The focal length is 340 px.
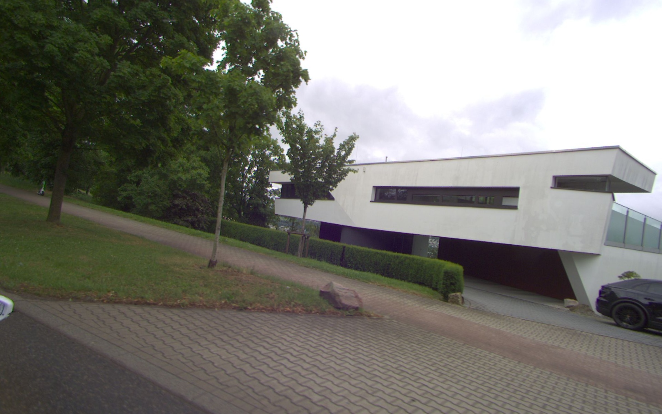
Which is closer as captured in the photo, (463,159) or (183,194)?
(463,159)

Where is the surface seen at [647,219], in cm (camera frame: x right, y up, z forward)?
(1566, -18, 1693)

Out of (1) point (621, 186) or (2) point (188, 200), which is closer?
(1) point (621, 186)

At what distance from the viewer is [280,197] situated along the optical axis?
4212 cm

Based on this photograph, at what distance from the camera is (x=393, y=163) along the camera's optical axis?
2285 centimetres

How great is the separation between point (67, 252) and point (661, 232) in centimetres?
2444

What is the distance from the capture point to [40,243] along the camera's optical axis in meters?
6.82

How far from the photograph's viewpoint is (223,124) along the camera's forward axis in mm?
7042

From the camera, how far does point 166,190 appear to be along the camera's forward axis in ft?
84.7

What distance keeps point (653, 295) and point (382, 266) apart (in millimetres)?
9221

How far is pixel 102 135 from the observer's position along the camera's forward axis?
1014 cm

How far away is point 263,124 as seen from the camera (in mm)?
6777

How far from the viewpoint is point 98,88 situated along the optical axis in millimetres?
9990

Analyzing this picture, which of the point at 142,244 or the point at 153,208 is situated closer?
the point at 142,244

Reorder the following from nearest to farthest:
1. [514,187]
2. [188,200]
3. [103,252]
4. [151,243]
1. [103,252]
2. [151,243]
3. [514,187]
4. [188,200]

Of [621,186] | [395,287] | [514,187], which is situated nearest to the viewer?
[395,287]

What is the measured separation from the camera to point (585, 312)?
45.0 feet

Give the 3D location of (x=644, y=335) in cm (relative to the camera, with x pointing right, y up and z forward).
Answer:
(812, -299, 885)

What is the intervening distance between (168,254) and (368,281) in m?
5.42

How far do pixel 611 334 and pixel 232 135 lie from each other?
9.36 meters

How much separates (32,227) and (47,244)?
9.22 feet

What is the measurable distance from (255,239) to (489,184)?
1630 cm

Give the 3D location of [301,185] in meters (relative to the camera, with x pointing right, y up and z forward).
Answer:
(-1.31, 1.24, 14.35)
